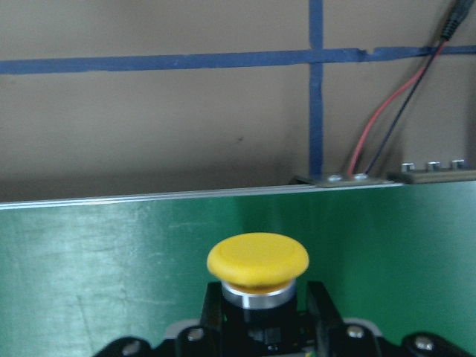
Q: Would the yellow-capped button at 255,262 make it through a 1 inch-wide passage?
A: no
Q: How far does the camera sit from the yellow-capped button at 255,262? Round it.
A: 0.14 metres
